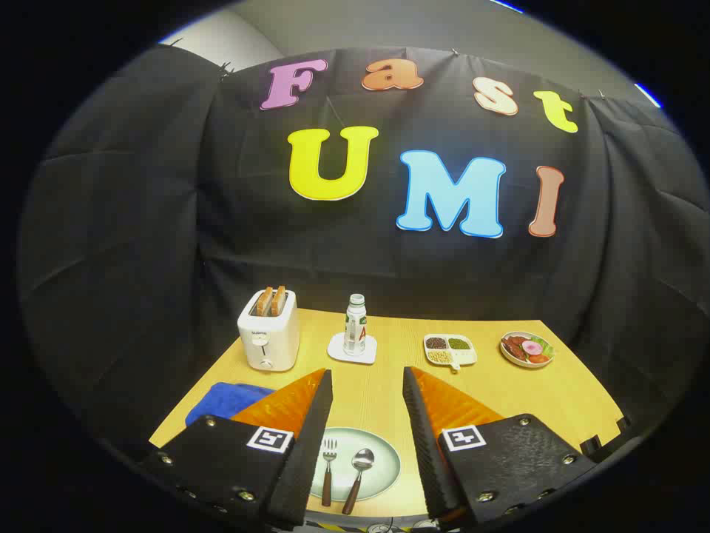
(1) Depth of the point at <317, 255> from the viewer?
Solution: about 79.0 centimeters
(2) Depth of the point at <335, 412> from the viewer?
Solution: about 40.6 centimeters
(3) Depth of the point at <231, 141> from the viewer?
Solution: about 68.1 centimeters
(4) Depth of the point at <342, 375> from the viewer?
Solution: about 52.7 centimeters
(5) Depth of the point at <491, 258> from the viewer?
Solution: about 72.6 centimeters
